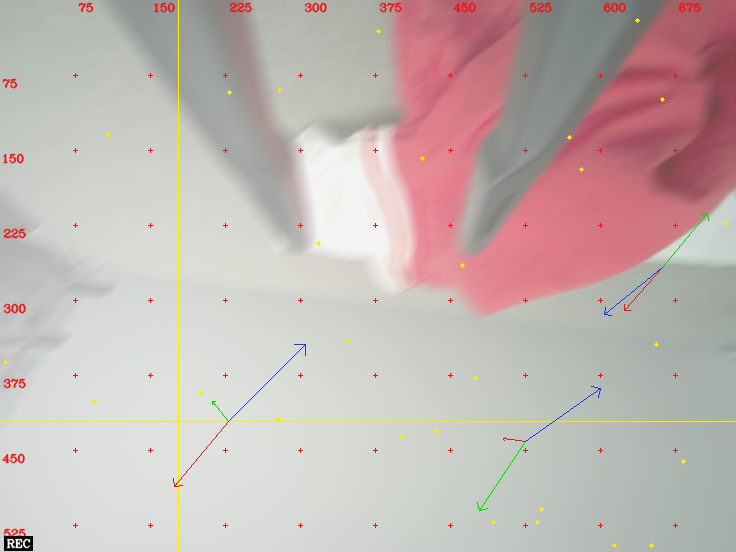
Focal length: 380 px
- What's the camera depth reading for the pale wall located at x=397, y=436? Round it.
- approximately 53 cm
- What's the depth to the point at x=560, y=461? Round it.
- approximately 52 cm
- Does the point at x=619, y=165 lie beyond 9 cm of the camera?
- yes
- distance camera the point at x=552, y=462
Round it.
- approximately 52 cm
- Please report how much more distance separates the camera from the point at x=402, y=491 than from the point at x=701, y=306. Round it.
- approximately 16 cm
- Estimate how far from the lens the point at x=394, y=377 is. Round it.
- approximately 58 cm
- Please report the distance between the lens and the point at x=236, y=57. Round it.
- approximately 6 cm
